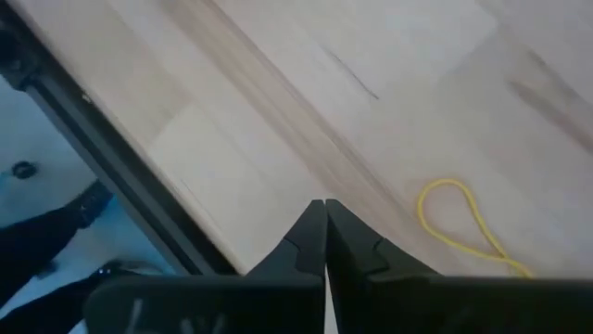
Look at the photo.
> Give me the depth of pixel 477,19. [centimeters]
That's 14.6 centimeters.
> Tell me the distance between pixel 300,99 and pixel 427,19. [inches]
Approximately 3.0 inches.
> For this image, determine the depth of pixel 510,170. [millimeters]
146 millimeters or so.
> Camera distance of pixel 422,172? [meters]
0.153 meters.
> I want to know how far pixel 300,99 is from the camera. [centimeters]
Pixel 300,99 sits about 16.3 centimeters away.
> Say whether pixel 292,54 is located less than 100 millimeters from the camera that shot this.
No.
